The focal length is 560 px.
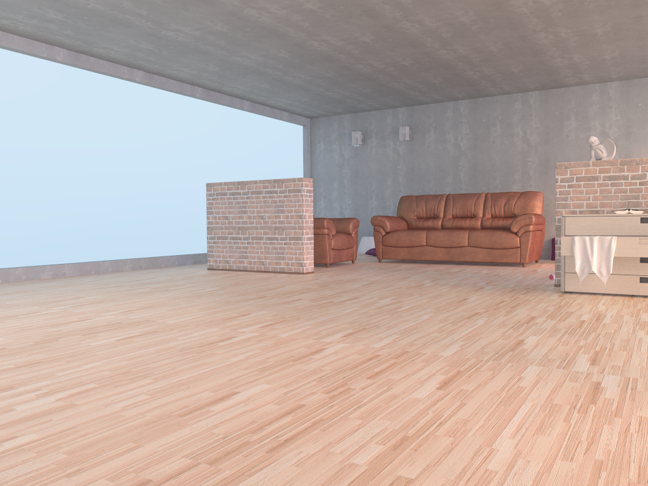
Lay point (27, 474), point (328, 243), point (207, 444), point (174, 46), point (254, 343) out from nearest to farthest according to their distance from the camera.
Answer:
point (27, 474) < point (207, 444) < point (254, 343) < point (174, 46) < point (328, 243)

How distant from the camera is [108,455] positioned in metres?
1.39

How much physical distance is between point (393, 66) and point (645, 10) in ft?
8.97

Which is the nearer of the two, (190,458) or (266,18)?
(190,458)

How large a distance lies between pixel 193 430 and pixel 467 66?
6377 mm

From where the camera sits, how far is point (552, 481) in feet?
4.05

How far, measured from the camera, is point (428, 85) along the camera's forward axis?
788 centimetres

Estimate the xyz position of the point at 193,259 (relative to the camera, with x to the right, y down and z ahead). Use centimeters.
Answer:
(-181, 22, 780)

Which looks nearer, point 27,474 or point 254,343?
point 27,474

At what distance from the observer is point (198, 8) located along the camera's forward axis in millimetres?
4963

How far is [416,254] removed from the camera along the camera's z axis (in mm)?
7488

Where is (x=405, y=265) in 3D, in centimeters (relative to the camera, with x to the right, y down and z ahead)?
(106, 29, 726)

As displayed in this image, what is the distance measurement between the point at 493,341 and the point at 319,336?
84cm

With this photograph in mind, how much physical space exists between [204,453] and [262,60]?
5834 millimetres

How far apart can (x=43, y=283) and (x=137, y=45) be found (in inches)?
104

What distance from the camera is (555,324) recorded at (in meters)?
3.06

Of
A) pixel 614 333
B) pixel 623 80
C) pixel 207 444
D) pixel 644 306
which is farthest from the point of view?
pixel 623 80

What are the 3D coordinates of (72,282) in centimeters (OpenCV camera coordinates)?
(-247, 39, 552)

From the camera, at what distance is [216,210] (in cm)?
676

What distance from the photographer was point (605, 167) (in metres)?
4.58

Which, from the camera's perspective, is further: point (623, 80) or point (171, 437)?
point (623, 80)

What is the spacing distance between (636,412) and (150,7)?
4.82 m

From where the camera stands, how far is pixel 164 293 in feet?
15.1
